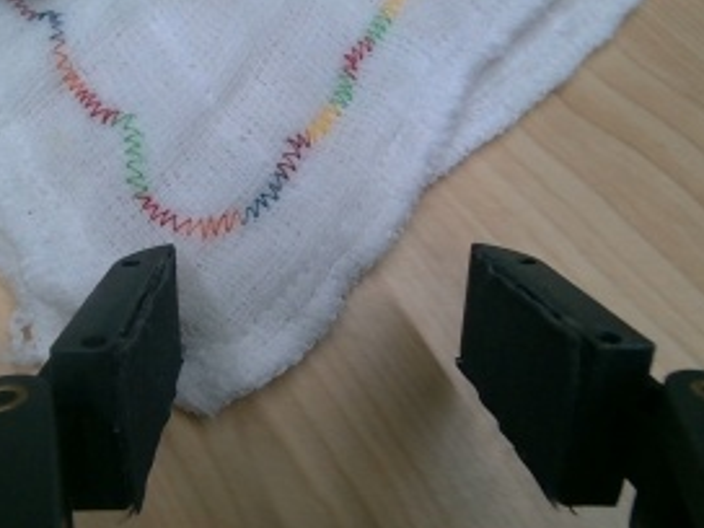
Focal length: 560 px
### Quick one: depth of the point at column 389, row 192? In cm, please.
approximately 12 cm

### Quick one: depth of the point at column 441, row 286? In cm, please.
approximately 12 cm

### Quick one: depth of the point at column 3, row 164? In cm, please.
approximately 9 cm

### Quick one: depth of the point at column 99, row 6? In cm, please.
approximately 10 cm

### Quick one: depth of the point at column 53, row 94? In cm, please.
approximately 9 cm

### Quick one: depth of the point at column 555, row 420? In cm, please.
approximately 8 cm

